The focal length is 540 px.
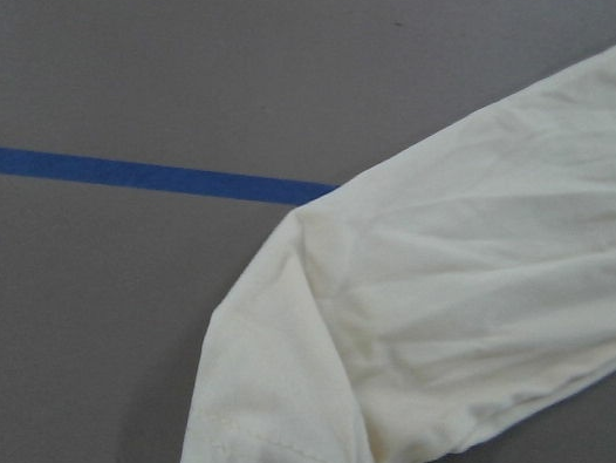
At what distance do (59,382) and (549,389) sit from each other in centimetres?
17.6

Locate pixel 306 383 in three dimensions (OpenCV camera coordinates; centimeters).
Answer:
(-0.1, 4.9, 17.5)

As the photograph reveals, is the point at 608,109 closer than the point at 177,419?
No

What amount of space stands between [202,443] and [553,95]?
0.197 meters

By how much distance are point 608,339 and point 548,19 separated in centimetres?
14.2

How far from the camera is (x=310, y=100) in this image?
8.76 inches

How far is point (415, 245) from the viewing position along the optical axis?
20.8 centimetres

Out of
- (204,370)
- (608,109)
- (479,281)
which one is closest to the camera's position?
(204,370)

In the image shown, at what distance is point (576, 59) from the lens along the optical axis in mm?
245

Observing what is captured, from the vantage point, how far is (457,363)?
7.83 inches

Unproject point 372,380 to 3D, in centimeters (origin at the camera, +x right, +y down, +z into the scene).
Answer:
(2.3, 5.2, 19.2)

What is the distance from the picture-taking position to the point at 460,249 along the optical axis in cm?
21.1

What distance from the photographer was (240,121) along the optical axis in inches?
8.51

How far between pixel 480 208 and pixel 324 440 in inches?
4.27

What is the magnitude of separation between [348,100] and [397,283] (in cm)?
7.8

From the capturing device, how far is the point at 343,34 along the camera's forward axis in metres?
0.231

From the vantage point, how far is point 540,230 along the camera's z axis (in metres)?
0.218

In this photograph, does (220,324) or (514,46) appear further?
(514,46)

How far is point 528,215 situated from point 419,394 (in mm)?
84

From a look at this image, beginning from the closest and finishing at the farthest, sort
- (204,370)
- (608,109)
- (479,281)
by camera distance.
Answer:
1. (204,370)
2. (479,281)
3. (608,109)

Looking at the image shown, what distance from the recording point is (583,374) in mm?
209

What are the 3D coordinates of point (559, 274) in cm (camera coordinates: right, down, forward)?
(9.8, 1.7, 21.4)

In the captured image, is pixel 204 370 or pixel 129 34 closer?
pixel 204 370
